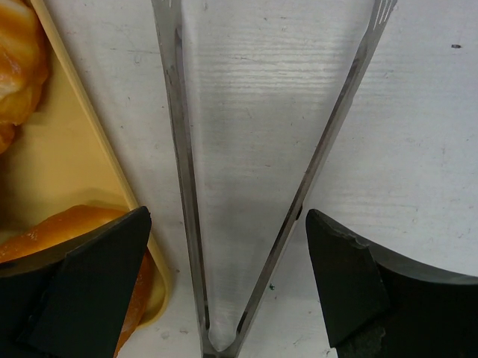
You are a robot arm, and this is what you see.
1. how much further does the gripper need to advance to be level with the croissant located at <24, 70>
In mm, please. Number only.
53
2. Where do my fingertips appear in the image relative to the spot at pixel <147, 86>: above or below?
below
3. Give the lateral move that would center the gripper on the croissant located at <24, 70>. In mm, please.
101 left
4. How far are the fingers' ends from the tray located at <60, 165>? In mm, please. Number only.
114
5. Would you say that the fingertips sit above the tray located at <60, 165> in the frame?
no
